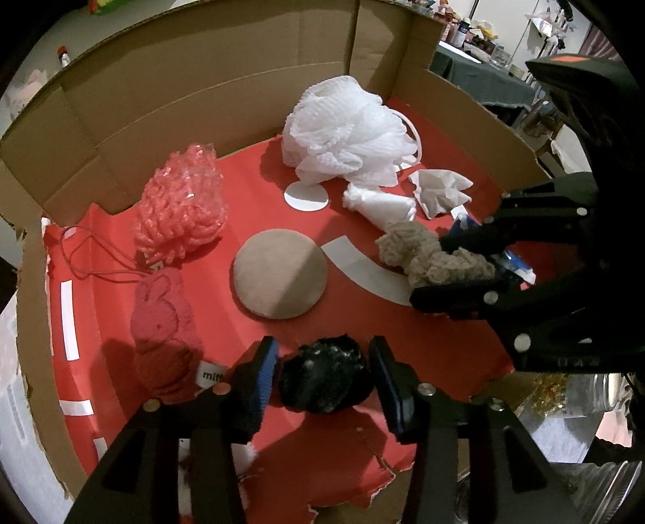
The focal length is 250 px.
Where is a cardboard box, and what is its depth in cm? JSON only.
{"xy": [226, 101], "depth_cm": 13.7}
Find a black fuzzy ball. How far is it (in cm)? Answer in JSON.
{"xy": [325, 375], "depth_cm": 9.2}
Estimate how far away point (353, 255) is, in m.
0.152
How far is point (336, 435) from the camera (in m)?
0.110
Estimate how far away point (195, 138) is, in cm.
14.9
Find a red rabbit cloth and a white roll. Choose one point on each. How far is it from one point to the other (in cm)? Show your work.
Red rabbit cloth: at (161, 323), depth ≈ 9.7 cm
White roll: at (379, 204), depth ≈ 14.9 cm
Gap across the image ≈ 13.1 cm
Depth gap = 14.9 - 9.7 = 5.2 cm
Straight-line distance = √(gap across the image² + depth gap²) = √(13.1² + 5.2²) = 14.1 cm
